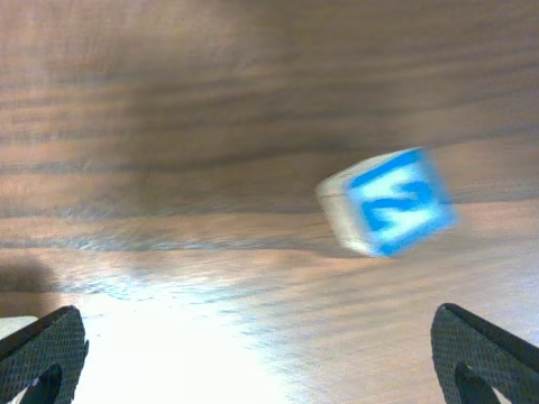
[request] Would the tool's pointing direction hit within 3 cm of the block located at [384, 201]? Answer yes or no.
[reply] no
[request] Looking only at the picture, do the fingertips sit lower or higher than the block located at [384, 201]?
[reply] lower
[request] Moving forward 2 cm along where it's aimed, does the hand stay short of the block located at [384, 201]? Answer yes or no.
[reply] yes
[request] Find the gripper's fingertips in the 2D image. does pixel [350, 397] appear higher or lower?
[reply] lower
